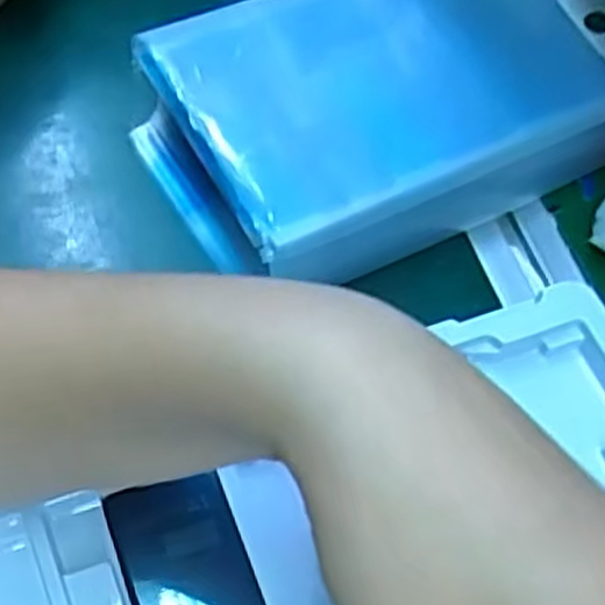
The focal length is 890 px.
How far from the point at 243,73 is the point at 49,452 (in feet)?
0.714

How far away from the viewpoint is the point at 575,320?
325 mm

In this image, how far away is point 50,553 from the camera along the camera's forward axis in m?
0.266

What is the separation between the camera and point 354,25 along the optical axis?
40.5 cm

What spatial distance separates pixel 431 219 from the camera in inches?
15.06

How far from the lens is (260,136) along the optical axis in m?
0.372

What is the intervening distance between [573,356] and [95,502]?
176 millimetres

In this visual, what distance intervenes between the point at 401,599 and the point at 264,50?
281 mm

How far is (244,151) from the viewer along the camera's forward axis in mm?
367

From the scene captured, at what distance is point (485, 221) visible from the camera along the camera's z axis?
0.404 meters

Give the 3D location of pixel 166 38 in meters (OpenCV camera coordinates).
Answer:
(-0.059, -0.113, 0.396)

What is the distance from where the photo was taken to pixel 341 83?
15.47 inches

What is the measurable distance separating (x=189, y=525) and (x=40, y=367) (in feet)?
0.295

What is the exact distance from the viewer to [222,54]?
394 millimetres

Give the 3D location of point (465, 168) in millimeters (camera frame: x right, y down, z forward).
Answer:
(66, -54, 377)

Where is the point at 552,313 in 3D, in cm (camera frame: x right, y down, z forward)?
(8.9, 0.5, 32.6)
